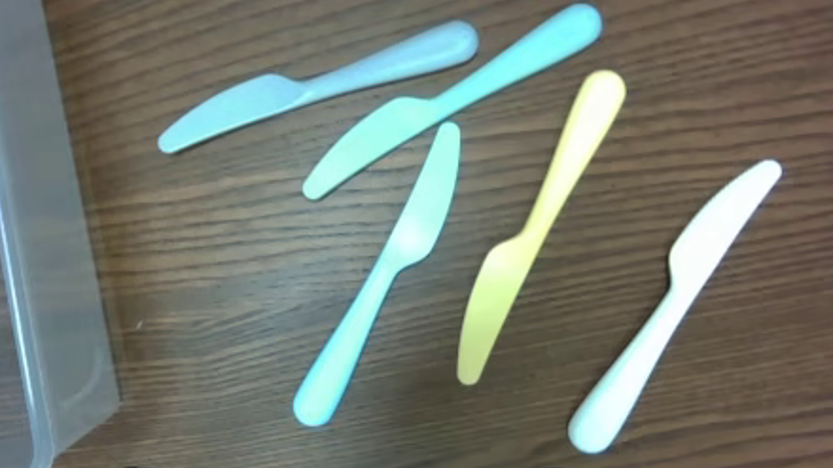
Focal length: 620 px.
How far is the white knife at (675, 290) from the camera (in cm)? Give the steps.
True span ≈ 16.6 cm
Endpoints: (578, 446), (753, 167)
Span in the image = √((753 - 578)² + (446 - 167)²) = 329 px
Depth = focal length · true span / span in the image = 620 · 16.6 / 329 = 31.3 cm
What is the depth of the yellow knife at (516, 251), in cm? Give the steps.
True span ≈ 16.7 cm
Endpoints: (458, 365), (610, 72)
Span in the image = √((610 - 458)² + (365 - 72)²) = 330 px
Depth = focal length · true span / span in the image = 620 · 16.7 / 330 = 31.4 cm
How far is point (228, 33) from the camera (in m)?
0.330
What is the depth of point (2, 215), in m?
0.236
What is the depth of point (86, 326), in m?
0.312
